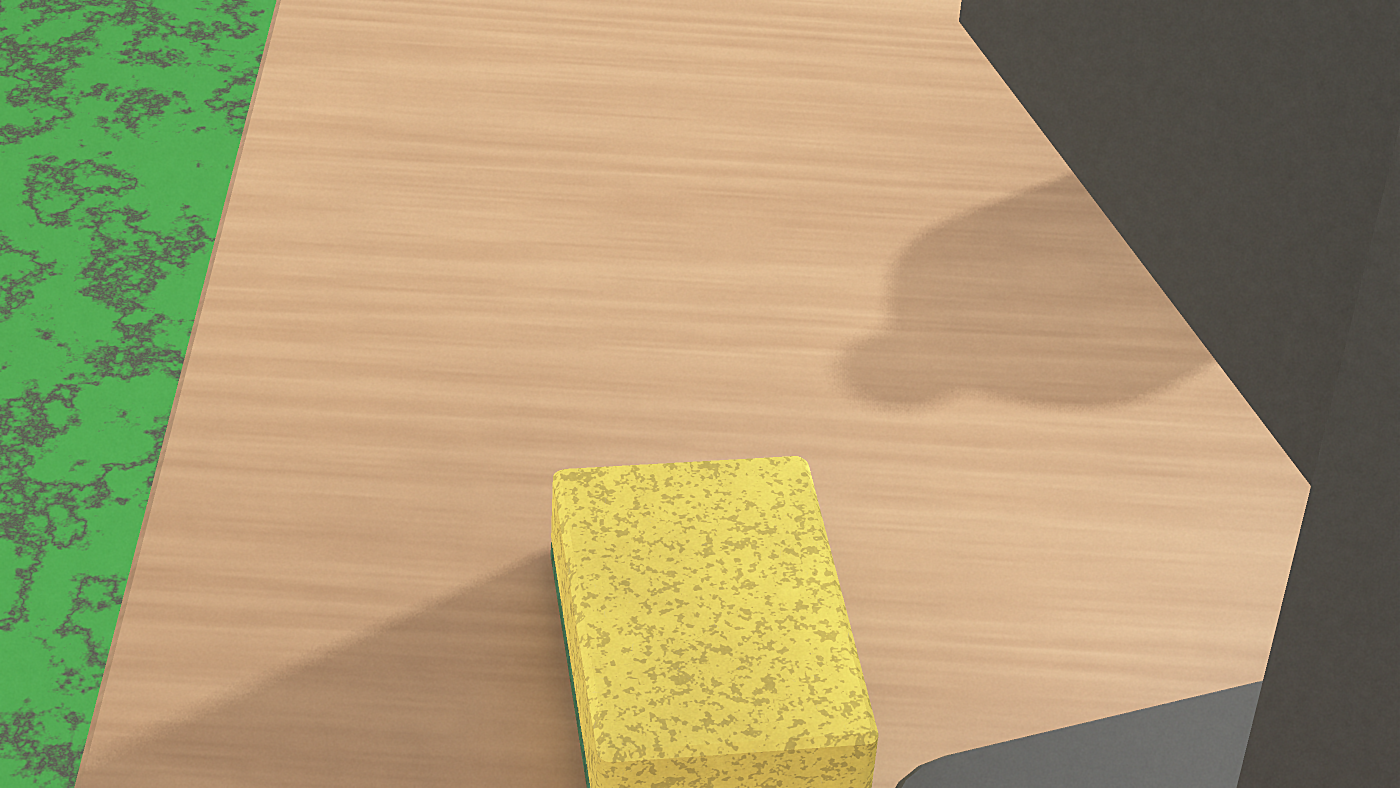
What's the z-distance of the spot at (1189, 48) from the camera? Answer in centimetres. 70 cm
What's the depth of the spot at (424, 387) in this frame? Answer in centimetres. 89 cm
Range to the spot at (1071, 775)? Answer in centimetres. 77 cm
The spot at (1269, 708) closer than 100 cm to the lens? Yes
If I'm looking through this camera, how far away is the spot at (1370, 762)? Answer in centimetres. 62 cm
